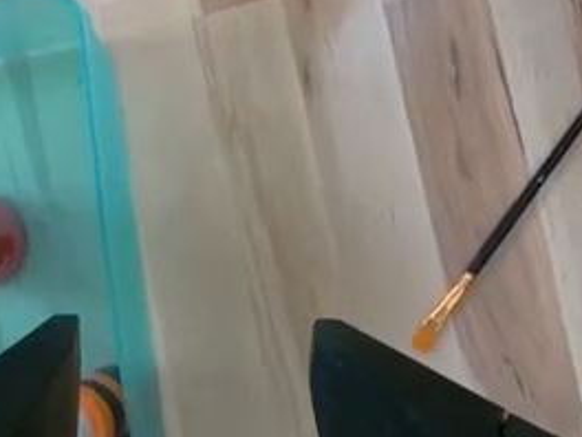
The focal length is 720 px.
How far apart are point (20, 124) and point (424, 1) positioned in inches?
8.14

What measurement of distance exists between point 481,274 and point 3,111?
0.250 meters

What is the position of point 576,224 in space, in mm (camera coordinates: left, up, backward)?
(-120, -3, -342)

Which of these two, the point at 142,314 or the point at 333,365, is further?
the point at 142,314

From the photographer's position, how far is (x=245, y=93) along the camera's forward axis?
0.353 meters

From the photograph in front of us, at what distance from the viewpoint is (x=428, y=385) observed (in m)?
0.087

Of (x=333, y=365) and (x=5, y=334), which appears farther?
(x=5, y=334)

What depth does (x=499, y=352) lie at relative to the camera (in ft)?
1.121

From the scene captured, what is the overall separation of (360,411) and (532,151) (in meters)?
0.276

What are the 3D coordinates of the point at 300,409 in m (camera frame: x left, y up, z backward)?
(-0.003, -0.091, -0.346)

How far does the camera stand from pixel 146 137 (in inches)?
14.04

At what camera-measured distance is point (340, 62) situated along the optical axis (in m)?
0.351

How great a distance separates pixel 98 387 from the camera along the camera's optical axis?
0.964ft

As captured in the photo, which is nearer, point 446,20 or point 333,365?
point 333,365

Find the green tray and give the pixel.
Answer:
(120, 235)

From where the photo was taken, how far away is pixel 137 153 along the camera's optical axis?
1.169 feet

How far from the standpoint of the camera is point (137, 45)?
358mm

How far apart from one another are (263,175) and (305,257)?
0.044 metres
